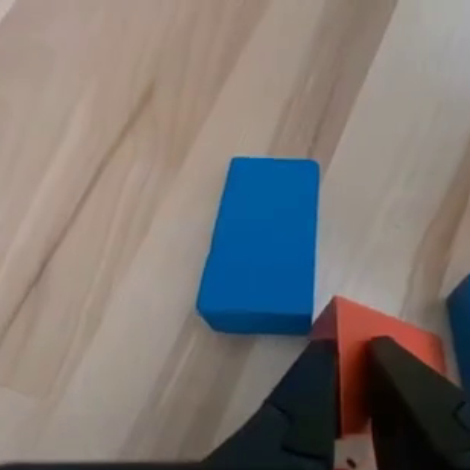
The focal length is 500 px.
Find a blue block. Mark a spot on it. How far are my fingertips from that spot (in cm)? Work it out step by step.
Where the fingertips would meet: at (350, 360), depth ≈ 10.9 cm
Blue block: at (256, 297), depth ≈ 12.6 cm
Forward = object depth - fingertip depth = 12.6 - 10.9 = 1.7 cm
Right of the fingertips ≈ -2.2 cm
Down from the fingertips ≈ -1.3 cm
Distance = √(forward² + right² + down²) = √(1.7² + (-2.2)² + (-1.3)²) = 3.1 cm
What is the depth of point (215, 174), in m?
0.164
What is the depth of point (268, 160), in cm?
16.1
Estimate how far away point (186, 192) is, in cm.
16.2
